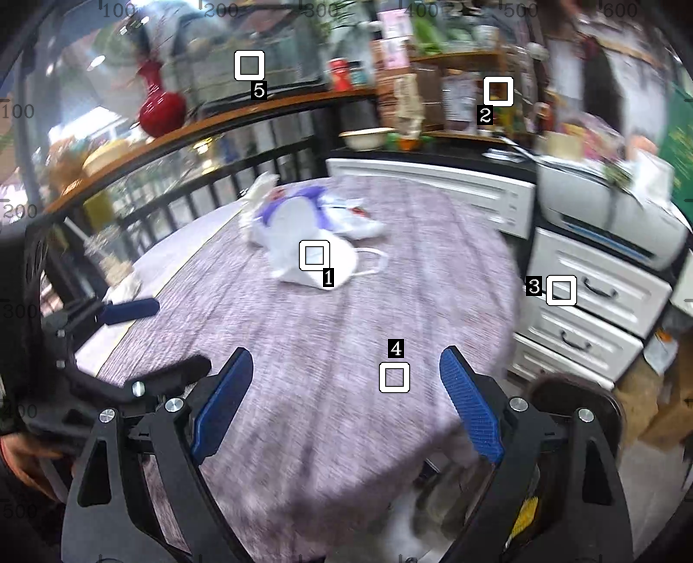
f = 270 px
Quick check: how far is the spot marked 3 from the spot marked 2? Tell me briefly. About 67.7 centimeters apart.
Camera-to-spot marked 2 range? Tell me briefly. Looks like 62.4 centimeters.
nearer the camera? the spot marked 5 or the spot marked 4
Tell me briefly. It looks like the spot marked 4 is nearer.
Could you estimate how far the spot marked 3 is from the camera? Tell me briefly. Approximately 53.9 centimeters.
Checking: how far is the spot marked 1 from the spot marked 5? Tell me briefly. Close to 130.4 centimeters.
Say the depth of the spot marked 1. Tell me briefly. Approximately 33.6 centimeters.
